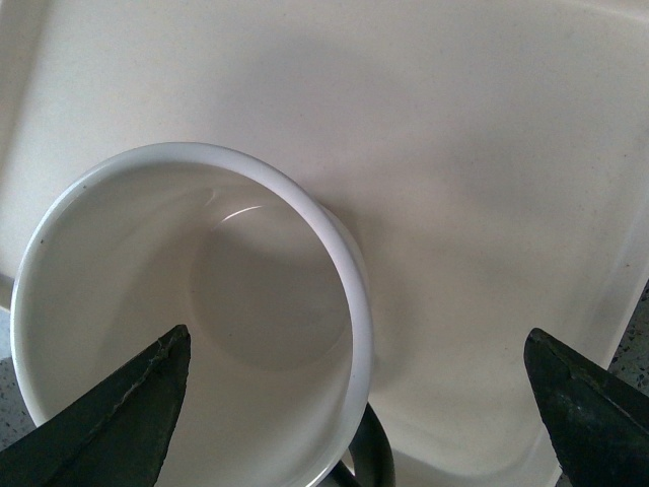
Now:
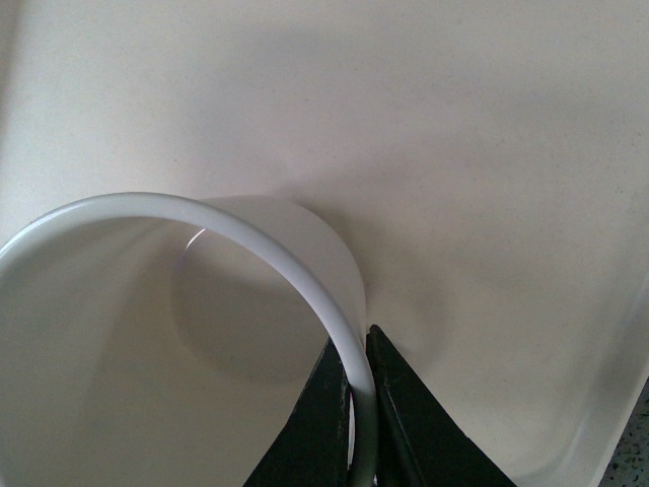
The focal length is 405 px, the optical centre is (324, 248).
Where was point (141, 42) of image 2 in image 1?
[153, 56]
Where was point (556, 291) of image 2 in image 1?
[522, 302]
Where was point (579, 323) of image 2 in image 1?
[543, 332]
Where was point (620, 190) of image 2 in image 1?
[582, 211]
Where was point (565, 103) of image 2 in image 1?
[534, 131]
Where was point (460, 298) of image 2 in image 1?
[434, 304]
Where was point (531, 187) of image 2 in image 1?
[502, 204]
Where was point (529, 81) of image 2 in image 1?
[503, 109]
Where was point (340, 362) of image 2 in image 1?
on the gripper
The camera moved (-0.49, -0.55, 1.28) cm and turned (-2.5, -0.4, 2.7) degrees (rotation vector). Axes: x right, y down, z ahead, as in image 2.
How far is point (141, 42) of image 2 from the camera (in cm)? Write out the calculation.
Match in image 1: (153, 56)
Lens distortion: small
With the camera's turn undone = (153, 56) rotated by (2.5, 0.4, -2.7) degrees = (143, 43)
Shift in x = 143 - 141 = 2 px, too small to triangulate
Depth ≈ 16.8 cm
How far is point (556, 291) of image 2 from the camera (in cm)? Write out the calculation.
Match in image 1: (522, 302)
Lens distortion: small
With the camera's turn undone = (522, 302) rotated by (2.5, 0.4, -2.7) degrees = (527, 275)
Shift in x = 527 - 556 = -29 px
Pixels from centre = 527 - 324 = 203 px
Depth = (focal length * move right - pixels from centre * move ahead) / shift = (405 * (-0.49) - 203 * 1.28) / (-29) = (-198.45 - 259.84) / (-29) = -458.29 / (-29) = 15.8 cm
